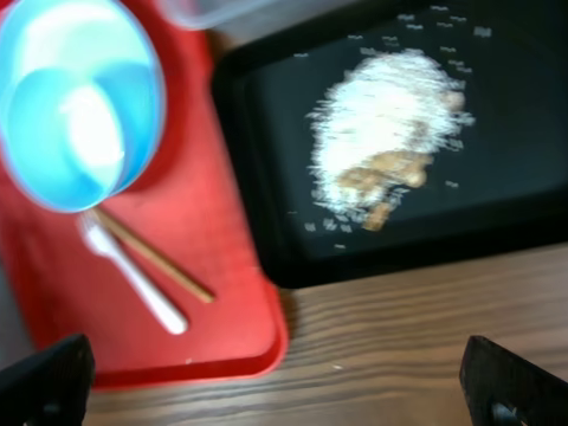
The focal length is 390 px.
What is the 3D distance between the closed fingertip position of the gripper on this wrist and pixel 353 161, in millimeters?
226

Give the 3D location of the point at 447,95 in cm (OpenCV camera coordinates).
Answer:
(11.8, -8.5, 27.7)

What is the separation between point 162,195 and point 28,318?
23.2 cm

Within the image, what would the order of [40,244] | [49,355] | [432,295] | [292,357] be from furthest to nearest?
[40,244] > [292,357] > [432,295] > [49,355]

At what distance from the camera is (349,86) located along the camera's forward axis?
293 millimetres

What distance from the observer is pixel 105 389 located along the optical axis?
1.368ft

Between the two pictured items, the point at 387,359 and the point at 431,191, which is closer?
the point at 431,191

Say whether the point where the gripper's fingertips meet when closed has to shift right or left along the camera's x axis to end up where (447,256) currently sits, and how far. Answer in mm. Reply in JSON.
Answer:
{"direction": "right", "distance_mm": 122}

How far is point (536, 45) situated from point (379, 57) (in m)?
0.103

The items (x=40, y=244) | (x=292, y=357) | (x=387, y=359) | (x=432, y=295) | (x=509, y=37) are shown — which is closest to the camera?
(x=509, y=37)

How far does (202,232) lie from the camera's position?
0.354 metres

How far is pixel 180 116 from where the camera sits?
0.333 meters

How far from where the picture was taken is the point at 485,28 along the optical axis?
26.4 centimetres

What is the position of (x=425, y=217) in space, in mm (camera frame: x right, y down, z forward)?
(110, 3, 301)

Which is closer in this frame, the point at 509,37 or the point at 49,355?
the point at 49,355

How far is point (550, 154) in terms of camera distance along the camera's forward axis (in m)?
0.271

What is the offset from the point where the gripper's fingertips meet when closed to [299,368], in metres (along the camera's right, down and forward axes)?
(0.017, 0.112, 0.268)

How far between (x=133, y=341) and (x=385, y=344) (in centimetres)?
25.9

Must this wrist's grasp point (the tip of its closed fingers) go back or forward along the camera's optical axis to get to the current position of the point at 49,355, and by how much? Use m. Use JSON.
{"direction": "back", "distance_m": 0.018}

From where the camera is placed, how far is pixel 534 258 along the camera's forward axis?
29.2 centimetres

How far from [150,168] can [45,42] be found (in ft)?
0.490

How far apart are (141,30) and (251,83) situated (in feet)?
0.355

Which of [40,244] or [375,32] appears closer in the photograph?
[375,32]

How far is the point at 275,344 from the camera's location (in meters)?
0.360

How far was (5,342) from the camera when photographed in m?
0.402

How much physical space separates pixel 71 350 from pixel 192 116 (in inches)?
10.77

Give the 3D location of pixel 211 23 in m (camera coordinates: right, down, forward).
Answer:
(-0.041, -0.108, 0.216)
